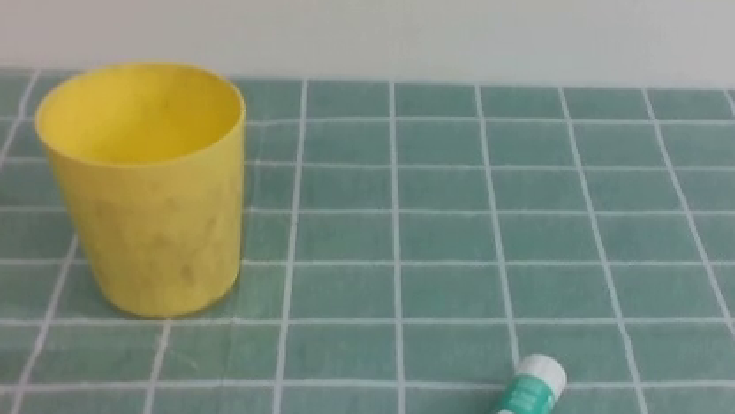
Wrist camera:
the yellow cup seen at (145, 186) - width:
71 mm
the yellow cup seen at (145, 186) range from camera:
415 mm
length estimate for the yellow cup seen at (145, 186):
108 mm
